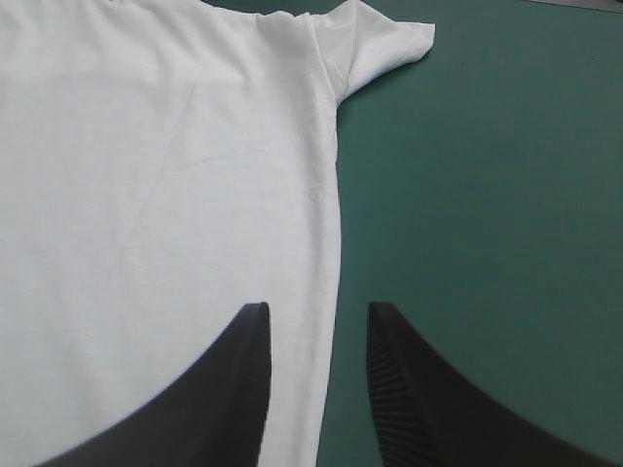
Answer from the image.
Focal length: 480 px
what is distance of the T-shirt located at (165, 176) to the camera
39.5 centimetres
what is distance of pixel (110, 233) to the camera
35.9 centimetres
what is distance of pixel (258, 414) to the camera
10.4 centimetres
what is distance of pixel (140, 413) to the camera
7.3 centimetres
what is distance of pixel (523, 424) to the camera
6.9 centimetres
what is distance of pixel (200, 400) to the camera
7.7 centimetres
